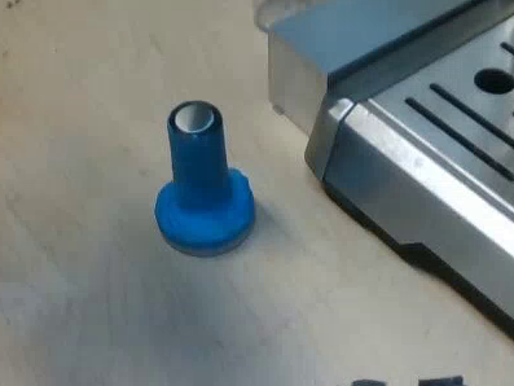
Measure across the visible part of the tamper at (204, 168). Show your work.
Physical size ≈ 7.6 cm
Opposite edges: (204, 101), (204, 255)
Size in the image = 255 − 101 = 154 px
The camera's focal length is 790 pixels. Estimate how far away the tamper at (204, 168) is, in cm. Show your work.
Distance from the camera = focal length × physical size ÷ size in the image = 790 × 7.6 ÷ 154 = 39.0 cm
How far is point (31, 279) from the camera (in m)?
0.395
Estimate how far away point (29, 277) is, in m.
0.395
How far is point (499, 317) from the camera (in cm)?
36.5
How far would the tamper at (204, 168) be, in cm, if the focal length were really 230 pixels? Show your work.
Distance from the camera = focal length × physical size ÷ size in the image = 230 × 7.6 ÷ 154 = 11.4 cm
